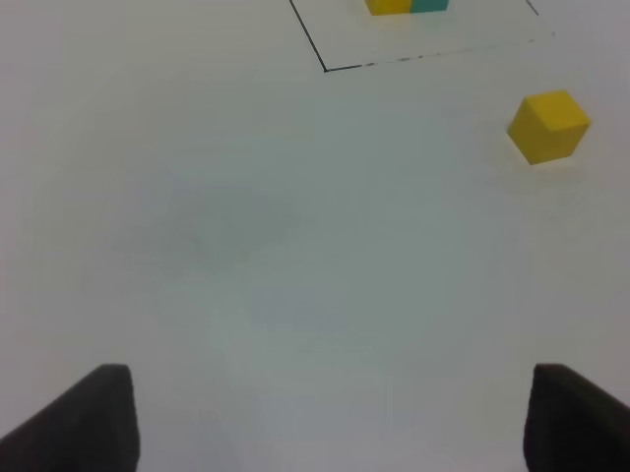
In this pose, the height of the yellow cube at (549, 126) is 0.040 meters.
